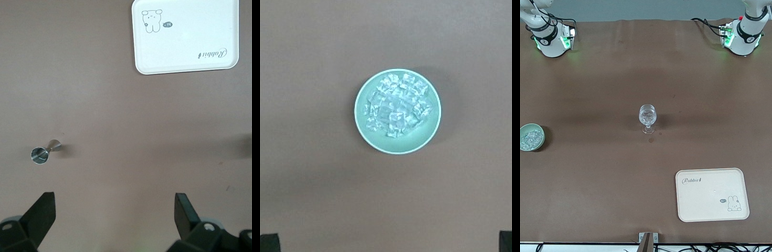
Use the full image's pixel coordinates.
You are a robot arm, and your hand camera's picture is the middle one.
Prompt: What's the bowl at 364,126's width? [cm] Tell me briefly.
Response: The true width of the bowl at 364,126 is 13.7 cm.

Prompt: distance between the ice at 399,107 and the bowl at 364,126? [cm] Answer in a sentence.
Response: distance from the ice at 399,107 to the bowl at 364,126 is roughly 6.2 cm

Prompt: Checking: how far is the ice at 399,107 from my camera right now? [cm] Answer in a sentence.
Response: In this image, the depth of the ice at 399,107 is roughly 59.9 cm.

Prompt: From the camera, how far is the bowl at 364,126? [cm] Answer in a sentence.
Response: The picture puts the bowl at 364,126 at a depth of 59.3 cm.

